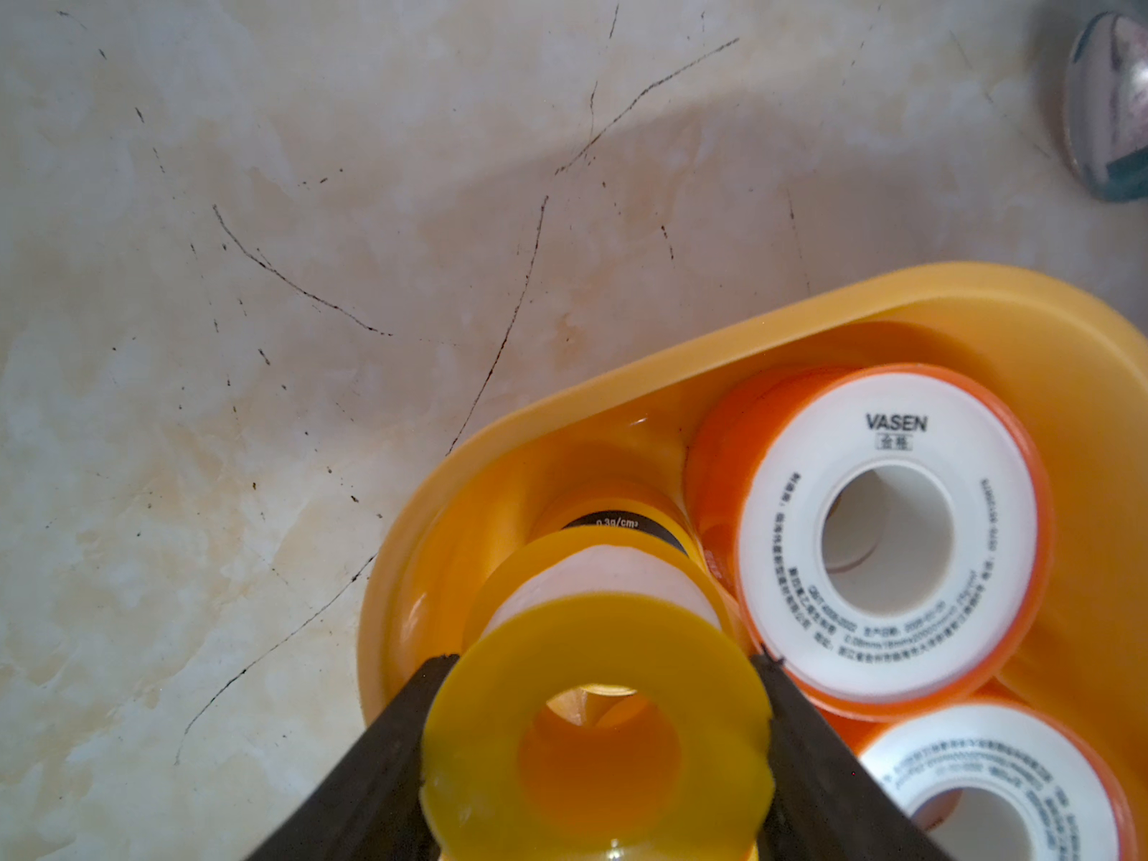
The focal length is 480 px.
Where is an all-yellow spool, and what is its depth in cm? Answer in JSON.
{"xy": [598, 641], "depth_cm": 7.1}
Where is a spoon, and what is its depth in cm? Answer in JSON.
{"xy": [1120, 110], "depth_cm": 13.0}
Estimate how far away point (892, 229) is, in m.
0.14
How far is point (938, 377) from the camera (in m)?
0.10
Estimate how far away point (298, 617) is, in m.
0.15
